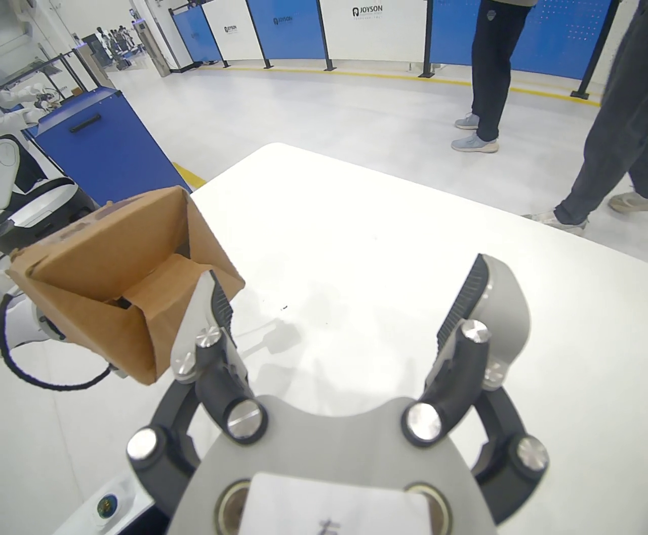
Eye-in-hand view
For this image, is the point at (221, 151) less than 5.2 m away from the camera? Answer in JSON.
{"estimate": true}

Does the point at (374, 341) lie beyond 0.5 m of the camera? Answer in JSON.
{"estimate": false}

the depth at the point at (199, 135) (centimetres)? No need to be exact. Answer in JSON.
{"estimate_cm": 283}

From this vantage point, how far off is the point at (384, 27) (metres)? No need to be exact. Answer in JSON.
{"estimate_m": 2.72}

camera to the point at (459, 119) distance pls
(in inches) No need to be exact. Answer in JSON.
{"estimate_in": 77}

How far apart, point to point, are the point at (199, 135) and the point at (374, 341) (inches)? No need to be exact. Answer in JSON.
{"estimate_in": 133}

